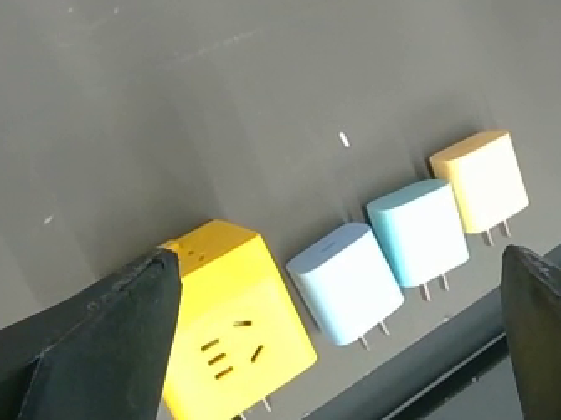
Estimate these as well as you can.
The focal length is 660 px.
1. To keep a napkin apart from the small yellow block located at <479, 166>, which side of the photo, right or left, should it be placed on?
Left
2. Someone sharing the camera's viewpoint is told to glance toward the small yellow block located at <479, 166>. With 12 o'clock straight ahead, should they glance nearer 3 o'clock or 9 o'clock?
3 o'clock
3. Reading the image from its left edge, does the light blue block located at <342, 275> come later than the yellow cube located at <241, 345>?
Yes
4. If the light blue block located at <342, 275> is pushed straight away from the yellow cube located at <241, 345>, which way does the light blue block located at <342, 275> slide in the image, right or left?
Right
